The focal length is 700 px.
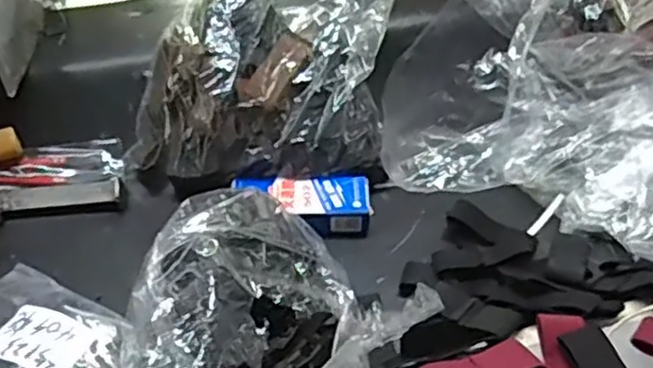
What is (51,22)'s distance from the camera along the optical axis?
0.616m

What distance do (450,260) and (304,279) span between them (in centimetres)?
11.7

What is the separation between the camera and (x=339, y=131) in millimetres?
533

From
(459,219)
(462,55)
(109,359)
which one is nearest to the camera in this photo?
(109,359)

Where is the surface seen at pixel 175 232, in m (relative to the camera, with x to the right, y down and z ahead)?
(-0.096, 0.031, 0.437)

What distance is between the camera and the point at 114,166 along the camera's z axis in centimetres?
56.5

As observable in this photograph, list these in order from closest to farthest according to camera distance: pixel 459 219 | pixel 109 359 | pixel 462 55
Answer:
pixel 109 359, pixel 459 219, pixel 462 55

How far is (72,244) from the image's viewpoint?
529 millimetres

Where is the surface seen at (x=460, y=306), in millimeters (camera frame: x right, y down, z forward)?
(87, 79, 452)

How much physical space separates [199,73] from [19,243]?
0.189 meters

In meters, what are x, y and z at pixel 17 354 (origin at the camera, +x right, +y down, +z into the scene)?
(-0.178, 0.098, 0.393)

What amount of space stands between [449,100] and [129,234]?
0.289 meters

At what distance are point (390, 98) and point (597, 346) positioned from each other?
0.869 feet

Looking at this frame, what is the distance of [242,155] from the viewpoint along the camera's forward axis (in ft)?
1.752

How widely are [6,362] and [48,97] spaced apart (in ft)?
0.812

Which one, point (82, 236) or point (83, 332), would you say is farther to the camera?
point (82, 236)

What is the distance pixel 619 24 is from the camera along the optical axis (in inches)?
23.53

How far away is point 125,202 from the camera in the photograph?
0.551 meters

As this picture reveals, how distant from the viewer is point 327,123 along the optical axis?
53.2 cm

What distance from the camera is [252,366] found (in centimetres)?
37.9

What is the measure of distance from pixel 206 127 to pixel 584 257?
29.2 cm

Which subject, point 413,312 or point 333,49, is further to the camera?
point 333,49

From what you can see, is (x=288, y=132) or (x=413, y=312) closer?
(x=413, y=312)
